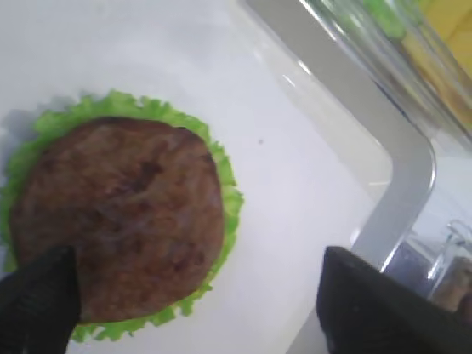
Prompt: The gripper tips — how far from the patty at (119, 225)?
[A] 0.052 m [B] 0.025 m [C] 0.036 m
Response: A

